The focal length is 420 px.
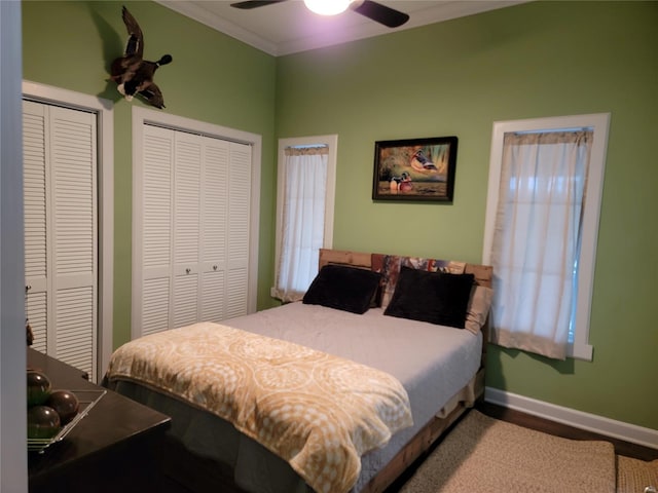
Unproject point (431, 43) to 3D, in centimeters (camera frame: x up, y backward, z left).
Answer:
(162, -333, -81)

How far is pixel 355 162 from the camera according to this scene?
3768mm

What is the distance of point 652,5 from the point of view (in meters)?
2.51

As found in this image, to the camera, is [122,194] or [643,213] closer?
[643,213]

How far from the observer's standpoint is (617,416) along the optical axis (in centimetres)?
273

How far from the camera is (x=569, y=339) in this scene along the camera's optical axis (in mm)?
2871

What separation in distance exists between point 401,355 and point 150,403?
1.29m

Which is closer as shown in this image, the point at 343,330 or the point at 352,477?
the point at 352,477

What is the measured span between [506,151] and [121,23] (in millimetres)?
2868

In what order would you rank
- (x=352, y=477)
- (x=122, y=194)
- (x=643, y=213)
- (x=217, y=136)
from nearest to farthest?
1. (x=352, y=477)
2. (x=643, y=213)
3. (x=122, y=194)
4. (x=217, y=136)

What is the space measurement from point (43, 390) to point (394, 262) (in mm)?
2734

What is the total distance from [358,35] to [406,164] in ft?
4.12

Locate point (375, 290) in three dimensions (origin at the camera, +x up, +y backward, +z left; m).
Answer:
(-0.35, -3.32, -0.37)

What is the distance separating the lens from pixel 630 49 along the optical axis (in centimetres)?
259

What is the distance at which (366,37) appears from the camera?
12.0 ft

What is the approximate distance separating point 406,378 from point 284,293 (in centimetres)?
236

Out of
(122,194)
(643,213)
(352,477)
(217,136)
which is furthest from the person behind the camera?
(217,136)

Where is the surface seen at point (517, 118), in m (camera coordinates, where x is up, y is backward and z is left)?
(0.91, -2.99, -1.35)

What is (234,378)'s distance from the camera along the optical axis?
1.82 meters

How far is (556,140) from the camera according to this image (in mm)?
2859

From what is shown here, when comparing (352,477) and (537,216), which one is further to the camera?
(537,216)

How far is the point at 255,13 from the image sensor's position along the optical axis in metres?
3.45

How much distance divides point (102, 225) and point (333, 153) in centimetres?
201
